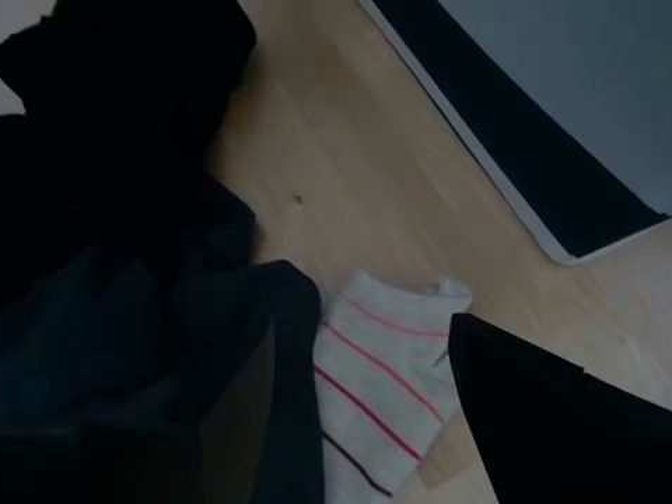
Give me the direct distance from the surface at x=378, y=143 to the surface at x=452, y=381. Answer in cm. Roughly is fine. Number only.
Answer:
14
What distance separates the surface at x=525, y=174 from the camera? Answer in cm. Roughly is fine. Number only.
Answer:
22
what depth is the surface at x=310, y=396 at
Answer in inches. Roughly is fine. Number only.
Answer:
8
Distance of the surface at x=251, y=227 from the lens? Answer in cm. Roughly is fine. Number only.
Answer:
25
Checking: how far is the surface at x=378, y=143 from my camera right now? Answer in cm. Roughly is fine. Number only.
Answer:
27
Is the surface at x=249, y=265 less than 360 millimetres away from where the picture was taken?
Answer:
yep
